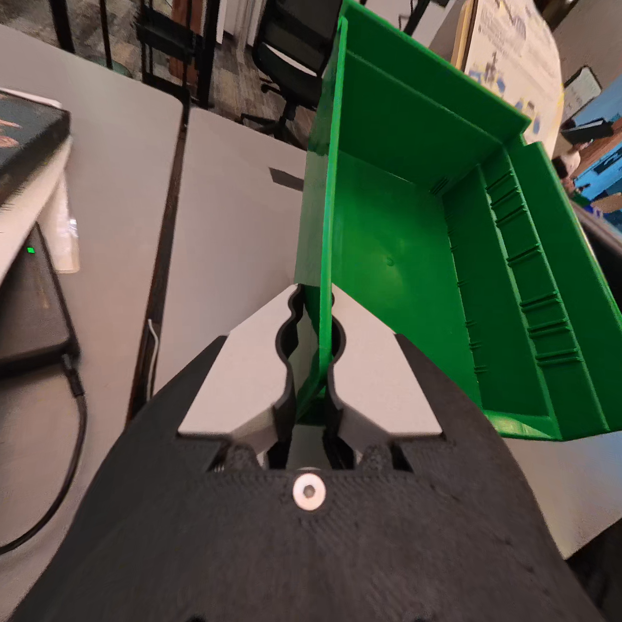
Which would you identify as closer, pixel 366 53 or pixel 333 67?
pixel 333 67

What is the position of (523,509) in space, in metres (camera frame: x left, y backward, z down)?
(-0.041, -0.050, 0.038)

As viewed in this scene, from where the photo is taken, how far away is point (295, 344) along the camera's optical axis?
0.110 metres

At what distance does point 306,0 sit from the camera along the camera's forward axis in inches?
61.56

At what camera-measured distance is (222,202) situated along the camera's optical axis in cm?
37.1

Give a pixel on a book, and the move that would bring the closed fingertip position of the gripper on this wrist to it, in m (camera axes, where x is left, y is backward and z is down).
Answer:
(27,134), offset (0.264, -0.091, -0.148)

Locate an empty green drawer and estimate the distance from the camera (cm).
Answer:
(420, 256), 26.6 cm

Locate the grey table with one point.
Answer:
(229, 215)

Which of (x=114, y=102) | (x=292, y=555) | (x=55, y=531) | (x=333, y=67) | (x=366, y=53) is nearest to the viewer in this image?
(x=292, y=555)

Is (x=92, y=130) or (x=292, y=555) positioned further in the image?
(x=92, y=130)

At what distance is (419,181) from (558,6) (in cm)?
866.4

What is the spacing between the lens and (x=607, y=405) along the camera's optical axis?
6.48 inches

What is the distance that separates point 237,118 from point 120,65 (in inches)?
30.36

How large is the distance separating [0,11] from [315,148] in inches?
110.72

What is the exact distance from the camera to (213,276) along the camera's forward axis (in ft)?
0.958

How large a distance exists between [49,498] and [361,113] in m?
0.366

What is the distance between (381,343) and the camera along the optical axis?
9.0cm

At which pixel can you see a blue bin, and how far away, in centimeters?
(602, 161), 369.3 centimeters

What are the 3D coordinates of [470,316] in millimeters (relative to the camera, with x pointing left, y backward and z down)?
(-154, -252, 5)

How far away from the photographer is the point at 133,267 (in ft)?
0.828

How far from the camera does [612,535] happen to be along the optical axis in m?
0.333

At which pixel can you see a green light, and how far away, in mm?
(30,250), 199 mm
